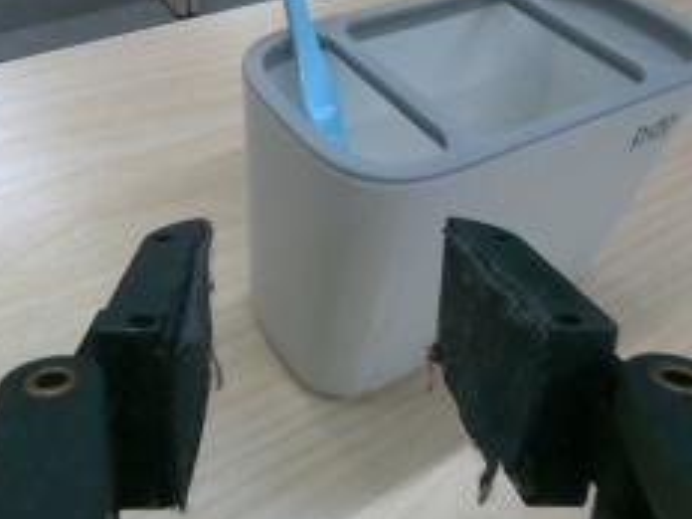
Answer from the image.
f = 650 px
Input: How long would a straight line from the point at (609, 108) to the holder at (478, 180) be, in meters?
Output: 0.05
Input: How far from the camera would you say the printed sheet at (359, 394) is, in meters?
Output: not in frame
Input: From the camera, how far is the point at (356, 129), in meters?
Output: 0.21
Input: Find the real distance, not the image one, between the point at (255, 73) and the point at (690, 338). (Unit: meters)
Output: 0.21
